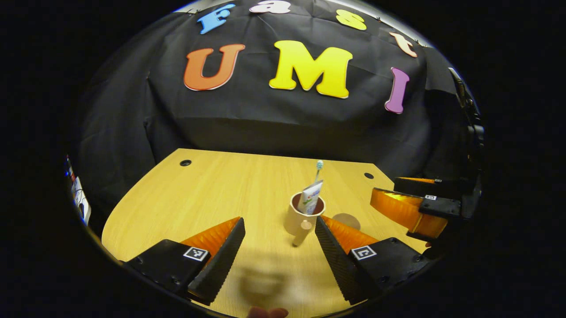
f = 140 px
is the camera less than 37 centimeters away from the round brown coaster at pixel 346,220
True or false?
True.
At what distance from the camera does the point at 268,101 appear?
Around 44.0 centimeters.
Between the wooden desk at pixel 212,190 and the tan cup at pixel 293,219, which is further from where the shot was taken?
The wooden desk.
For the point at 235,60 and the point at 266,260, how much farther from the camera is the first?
Around 16.5 centimeters.
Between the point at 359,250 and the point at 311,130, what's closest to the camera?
The point at 359,250.
